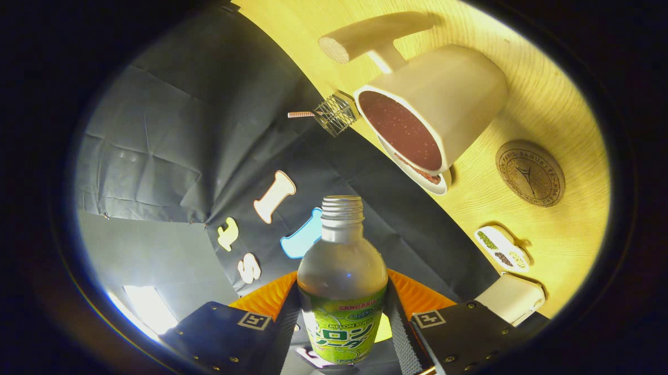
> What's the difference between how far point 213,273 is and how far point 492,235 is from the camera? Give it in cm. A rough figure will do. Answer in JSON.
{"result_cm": 88}
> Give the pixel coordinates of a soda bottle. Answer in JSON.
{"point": [342, 286]}
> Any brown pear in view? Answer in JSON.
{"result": false}
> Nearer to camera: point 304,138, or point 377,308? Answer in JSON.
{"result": "point 377,308"}
